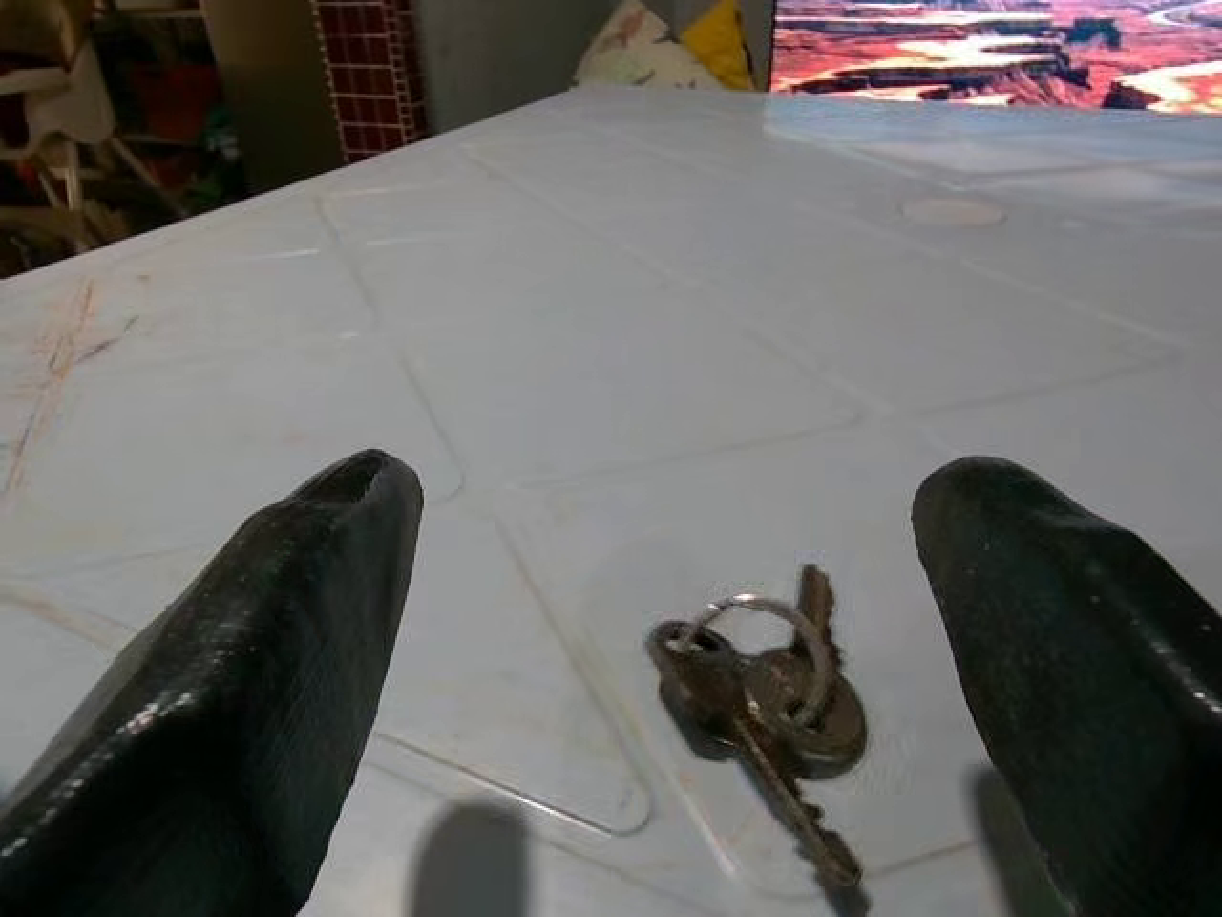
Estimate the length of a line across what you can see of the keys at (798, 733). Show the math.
Real size ≈ 2.8 cm
Edges: (705, 758), (864, 716)
Apparent size = √((864 - 705)² + (758 - 716)²) = 164 px
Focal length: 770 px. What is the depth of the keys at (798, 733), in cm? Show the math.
Depth = focal length × real size / apparent size = 770 × 2.8 / 164 = 13.1 cm
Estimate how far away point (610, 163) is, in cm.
49.5
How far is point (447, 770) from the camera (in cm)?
12.5
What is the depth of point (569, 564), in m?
0.17
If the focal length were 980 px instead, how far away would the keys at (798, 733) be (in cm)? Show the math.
Depth = focal length × real size / apparent size = 980 × 2.8 / 164 = 16.7 cm
